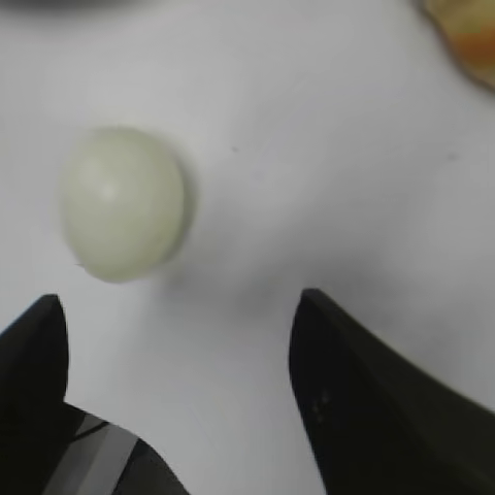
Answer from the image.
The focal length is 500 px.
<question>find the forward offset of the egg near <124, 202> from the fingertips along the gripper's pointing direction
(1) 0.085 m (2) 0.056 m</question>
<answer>2</answer>
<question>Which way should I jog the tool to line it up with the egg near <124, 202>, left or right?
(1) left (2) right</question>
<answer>1</answer>
